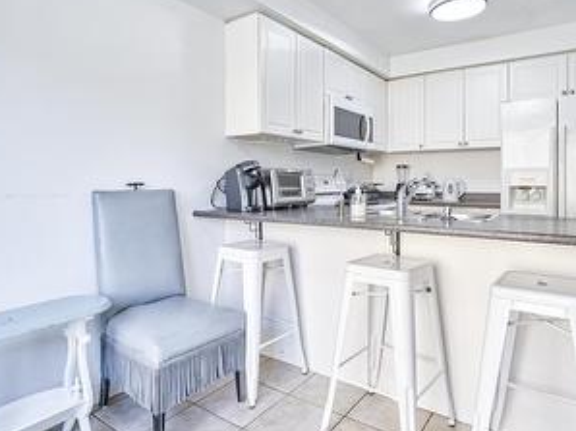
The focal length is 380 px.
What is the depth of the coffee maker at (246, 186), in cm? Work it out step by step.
Edges: (244, 160), (243, 211)
Actual size ≈ 32.2 cm
Apparent size = sqrt((244 - 243)^2 + (211 - 160)^2) = 51 px
Distance = focal length * actual size / apparent size = 380 * 32.2 / 51 = 239.9 cm
